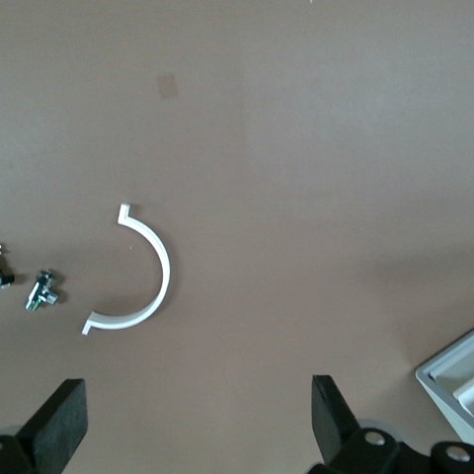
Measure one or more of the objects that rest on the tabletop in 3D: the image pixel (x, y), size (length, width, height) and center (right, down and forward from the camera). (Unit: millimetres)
small metal connector: [40, 292], [61, 36, 18], [-269, 78, 529] mm
white curved plastic part: [95, 320], [187, 97, 19], [-144, 58, 535] mm

